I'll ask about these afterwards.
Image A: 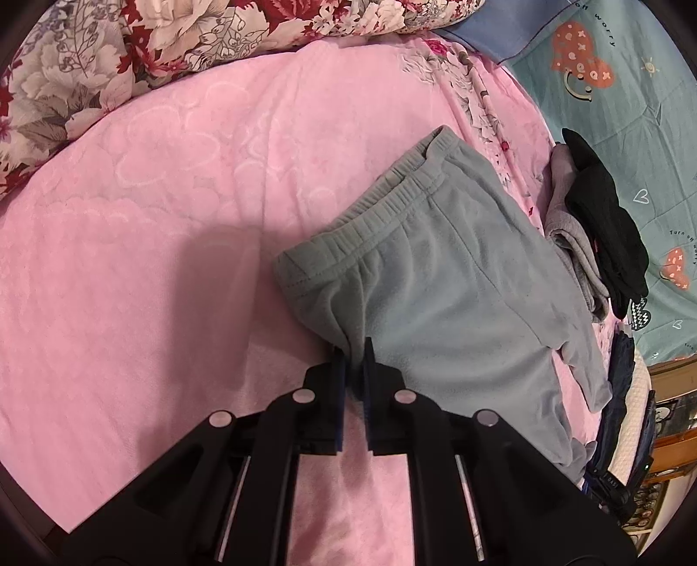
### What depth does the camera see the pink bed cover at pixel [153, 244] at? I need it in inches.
3.9 in.

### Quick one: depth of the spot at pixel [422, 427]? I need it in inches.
2.5 in.

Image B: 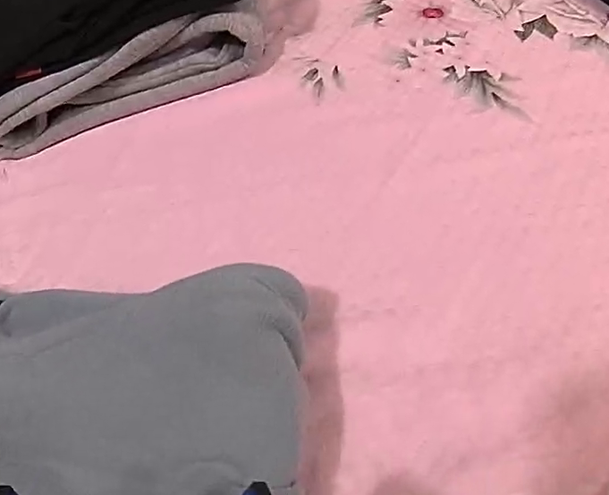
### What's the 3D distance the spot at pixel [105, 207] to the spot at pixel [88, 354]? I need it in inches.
5.6 in.

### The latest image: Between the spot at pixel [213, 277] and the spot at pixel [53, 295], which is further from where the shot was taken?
The spot at pixel [53, 295].

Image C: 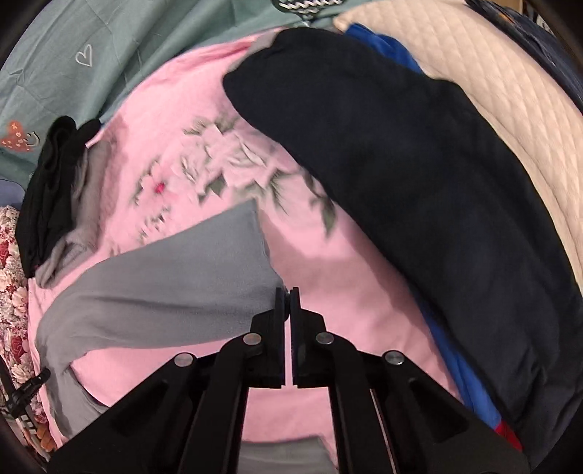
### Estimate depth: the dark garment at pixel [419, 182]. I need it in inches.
6.0 in.

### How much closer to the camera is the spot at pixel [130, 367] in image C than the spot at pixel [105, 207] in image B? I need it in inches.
6.6 in.

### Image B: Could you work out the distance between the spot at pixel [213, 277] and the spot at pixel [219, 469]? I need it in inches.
3.0 in.

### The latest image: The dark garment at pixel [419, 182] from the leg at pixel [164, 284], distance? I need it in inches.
9.2 in.

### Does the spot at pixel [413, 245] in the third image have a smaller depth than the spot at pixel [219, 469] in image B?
Yes.

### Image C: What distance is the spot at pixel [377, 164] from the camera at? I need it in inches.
6.4 in.

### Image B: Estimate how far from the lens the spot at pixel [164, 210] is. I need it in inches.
12.6 in.

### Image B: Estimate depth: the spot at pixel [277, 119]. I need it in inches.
13.6 in.

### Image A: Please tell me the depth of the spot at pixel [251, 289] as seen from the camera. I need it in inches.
4.6 in.

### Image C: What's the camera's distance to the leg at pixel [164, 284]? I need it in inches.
7.0 in.

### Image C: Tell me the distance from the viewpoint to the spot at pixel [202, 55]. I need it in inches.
9.7 in.

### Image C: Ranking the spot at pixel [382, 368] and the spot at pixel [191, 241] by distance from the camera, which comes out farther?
The spot at pixel [191, 241].

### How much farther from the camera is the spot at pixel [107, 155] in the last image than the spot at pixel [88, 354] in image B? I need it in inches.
1.4 in.

